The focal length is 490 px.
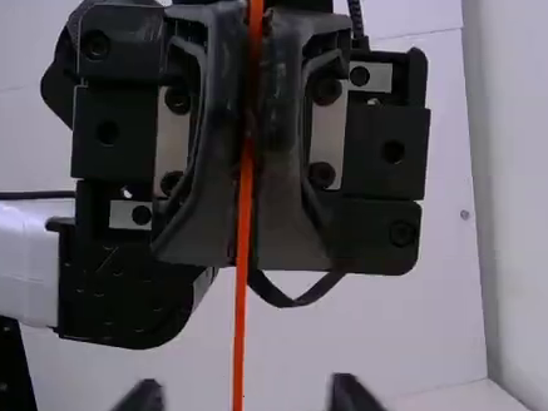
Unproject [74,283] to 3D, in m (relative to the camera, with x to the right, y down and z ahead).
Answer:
(-0.090, 0.036, 0.217)

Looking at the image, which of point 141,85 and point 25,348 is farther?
point 25,348

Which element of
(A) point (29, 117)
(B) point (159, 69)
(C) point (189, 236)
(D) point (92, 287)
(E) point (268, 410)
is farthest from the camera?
(E) point (268, 410)

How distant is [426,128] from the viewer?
0.147 meters

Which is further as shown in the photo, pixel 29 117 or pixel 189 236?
pixel 29 117

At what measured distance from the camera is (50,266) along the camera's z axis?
0.219 meters

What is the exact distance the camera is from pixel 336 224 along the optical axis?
0.436 feet

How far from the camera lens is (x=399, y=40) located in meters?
0.789

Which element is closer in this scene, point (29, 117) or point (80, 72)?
point (80, 72)

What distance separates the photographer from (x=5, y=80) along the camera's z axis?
0.711m

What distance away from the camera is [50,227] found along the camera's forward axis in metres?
0.220

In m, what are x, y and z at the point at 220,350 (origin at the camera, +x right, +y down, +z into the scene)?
(-0.090, 0.240, 0.803)

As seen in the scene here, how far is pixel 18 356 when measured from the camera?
1.585 m

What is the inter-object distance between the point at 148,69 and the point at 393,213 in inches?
3.02

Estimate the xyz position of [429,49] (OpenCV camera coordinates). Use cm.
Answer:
(24.4, -24.6, 79.8)

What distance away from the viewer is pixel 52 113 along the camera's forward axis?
0.724 m

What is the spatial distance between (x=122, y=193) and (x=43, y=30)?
2.243 feet

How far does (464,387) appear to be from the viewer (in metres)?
0.868

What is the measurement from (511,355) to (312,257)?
86.3 centimetres

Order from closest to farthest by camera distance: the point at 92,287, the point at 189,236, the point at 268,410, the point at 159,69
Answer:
1. the point at 189,236
2. the point at 159,69
3. the point at 92,287
4. the point at 268,410

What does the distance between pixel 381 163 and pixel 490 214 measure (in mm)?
777

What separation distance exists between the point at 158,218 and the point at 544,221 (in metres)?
0.739
